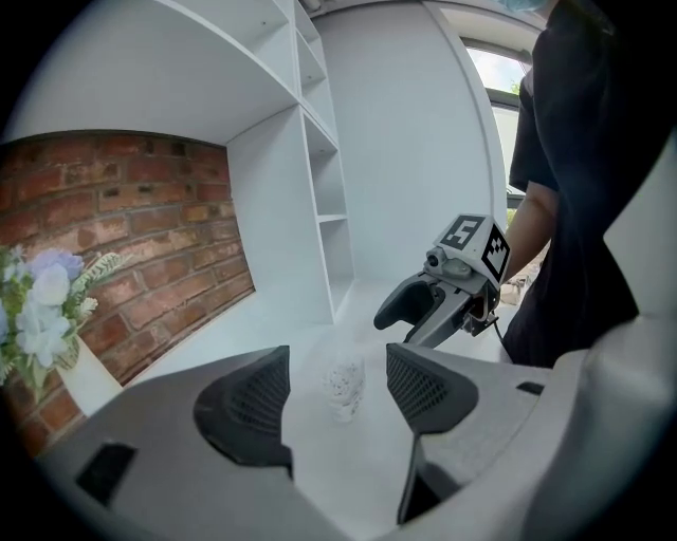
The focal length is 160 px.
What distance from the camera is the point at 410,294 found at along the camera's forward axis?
0.225m

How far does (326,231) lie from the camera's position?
23.67 inches

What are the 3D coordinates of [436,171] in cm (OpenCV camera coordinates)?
(33.3, -34.4, 45.8)

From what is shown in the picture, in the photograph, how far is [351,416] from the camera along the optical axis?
15.8 cm

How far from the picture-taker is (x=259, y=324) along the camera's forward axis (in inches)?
16.48

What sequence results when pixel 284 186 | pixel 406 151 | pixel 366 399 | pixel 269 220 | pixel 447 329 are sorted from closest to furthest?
pixel 447 329
pixel 366 399
pixel 284 186
pixel 269 220
pixel 406 151

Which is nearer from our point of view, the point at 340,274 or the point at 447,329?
the point at 447,329

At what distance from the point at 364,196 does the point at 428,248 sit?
307 millimetres

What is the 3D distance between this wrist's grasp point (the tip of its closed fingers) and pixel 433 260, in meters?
0.167

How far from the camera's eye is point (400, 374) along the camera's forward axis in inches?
2.99

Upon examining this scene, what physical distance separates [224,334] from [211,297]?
0.119 meters

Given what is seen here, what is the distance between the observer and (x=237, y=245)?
1.503 feet

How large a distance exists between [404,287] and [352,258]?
0.405m

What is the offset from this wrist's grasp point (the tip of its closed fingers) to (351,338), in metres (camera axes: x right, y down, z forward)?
(0.016, 0.099, 0.224)

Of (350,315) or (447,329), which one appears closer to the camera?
(447,329)

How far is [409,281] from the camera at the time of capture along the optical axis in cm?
23.8

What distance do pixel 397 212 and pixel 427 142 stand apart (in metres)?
0.288

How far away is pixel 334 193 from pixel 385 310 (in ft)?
1.544

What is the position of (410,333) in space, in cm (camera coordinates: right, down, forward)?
(7.6, 6.9, 15.8)

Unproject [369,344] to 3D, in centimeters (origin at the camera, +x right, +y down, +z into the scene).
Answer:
(5.9, 15.5, 30.7)

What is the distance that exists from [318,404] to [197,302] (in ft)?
1.236

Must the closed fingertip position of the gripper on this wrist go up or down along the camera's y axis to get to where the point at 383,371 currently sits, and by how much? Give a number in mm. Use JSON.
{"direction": "down", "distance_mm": 121}

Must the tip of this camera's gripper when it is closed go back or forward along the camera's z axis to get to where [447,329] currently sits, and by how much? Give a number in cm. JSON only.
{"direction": "forward", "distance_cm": 3.9}

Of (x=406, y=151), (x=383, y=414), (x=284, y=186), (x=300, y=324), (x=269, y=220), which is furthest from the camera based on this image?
(x=406, y=151)

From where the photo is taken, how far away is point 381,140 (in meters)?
0.466

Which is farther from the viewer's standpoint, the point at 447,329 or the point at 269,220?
the point at 269,220

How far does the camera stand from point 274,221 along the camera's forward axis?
0.339 m
